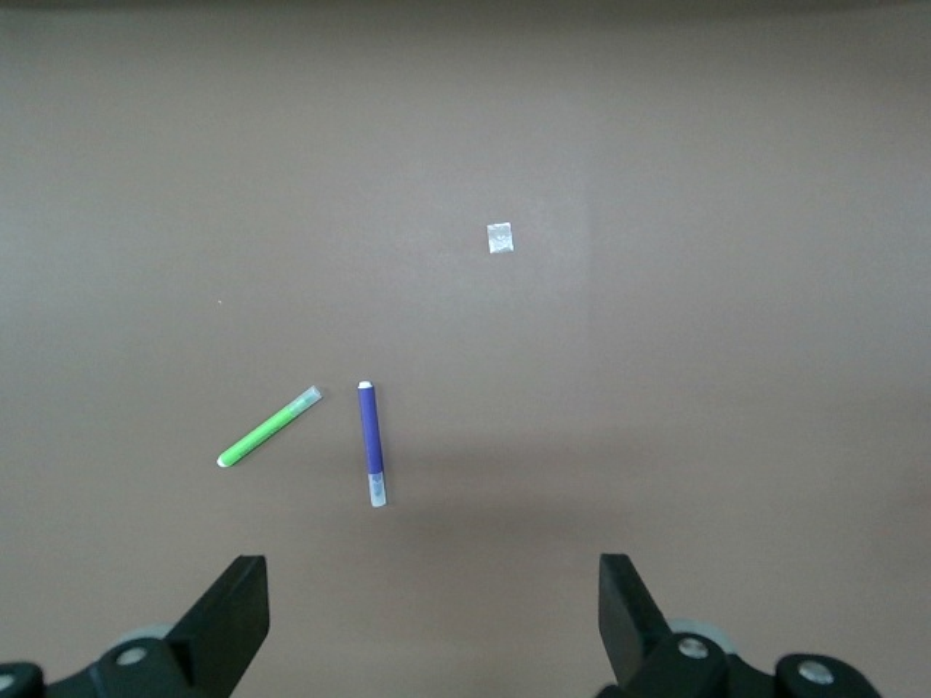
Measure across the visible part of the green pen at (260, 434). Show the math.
Physical size ≈ 13.2 cm
Opposite edges: (220, 464), (319, 390)
Apparent size = √((319 − 220)² + (464 − 390)²) = 124 px
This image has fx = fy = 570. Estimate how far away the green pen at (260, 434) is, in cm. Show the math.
Depth = focal length × physical size / apparent size = 570 × 13.2 / 124 = 60.7 cm
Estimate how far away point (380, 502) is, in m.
0.601
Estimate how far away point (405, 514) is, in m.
0.603
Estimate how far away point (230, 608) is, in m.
0.127
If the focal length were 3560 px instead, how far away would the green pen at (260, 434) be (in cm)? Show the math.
Depth = focal length × physical size / apparent size = 3560 × 13.2 / 124 = 379.0 cm
